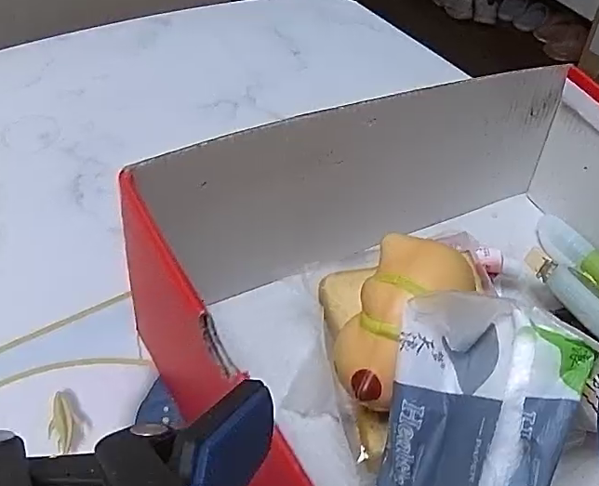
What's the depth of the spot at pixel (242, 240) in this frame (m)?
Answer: 0.353
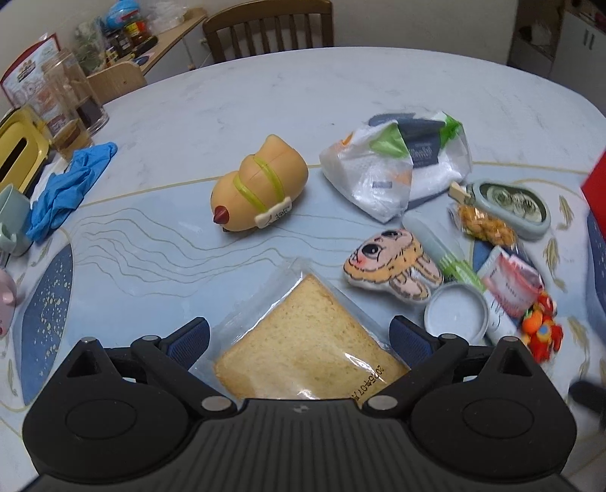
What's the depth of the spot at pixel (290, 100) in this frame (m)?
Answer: 0.304
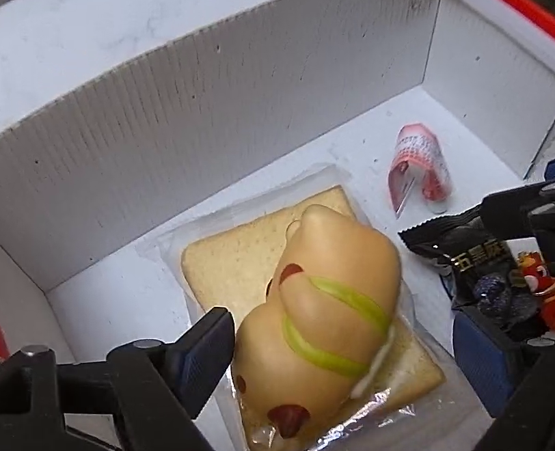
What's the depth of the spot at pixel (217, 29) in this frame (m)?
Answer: 0.208
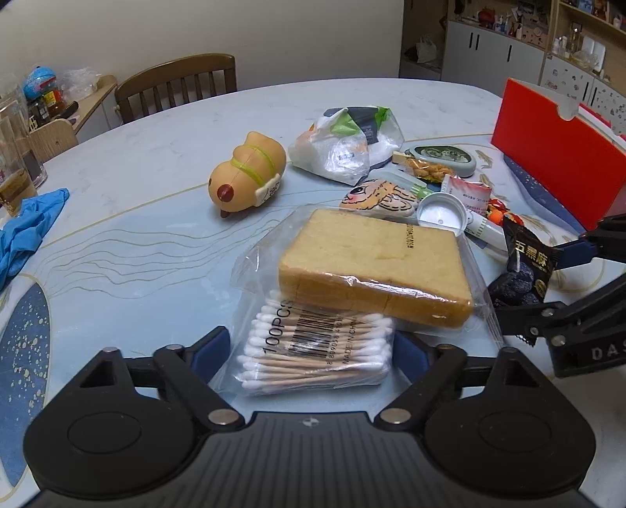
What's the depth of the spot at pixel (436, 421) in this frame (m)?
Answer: 0.054
